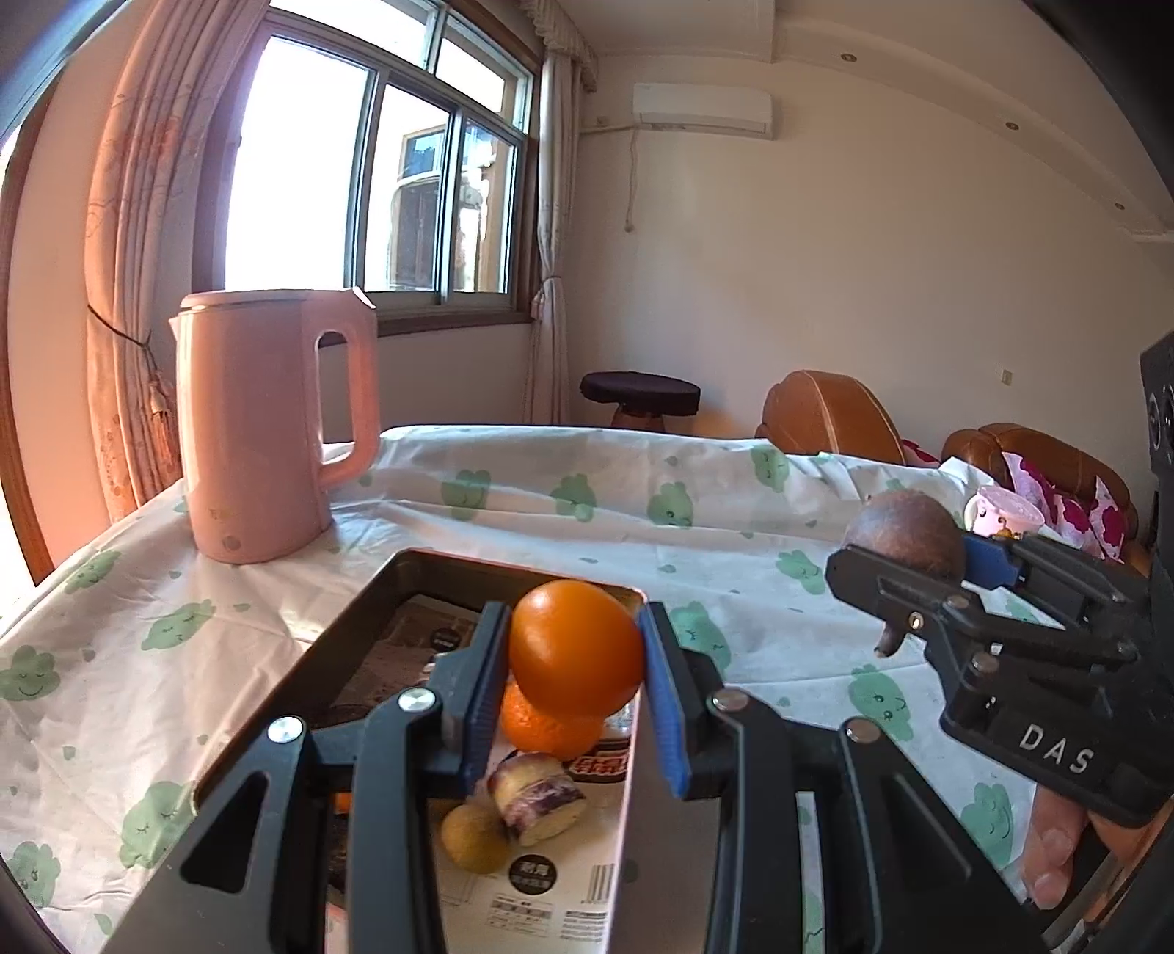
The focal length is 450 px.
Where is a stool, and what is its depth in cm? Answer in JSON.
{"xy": [642, 395], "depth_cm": 200.5}
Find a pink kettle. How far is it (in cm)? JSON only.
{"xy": [246, 349], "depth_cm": 24.8}
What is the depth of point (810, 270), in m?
1.960
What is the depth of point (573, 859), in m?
0.135
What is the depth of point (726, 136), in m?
1.792
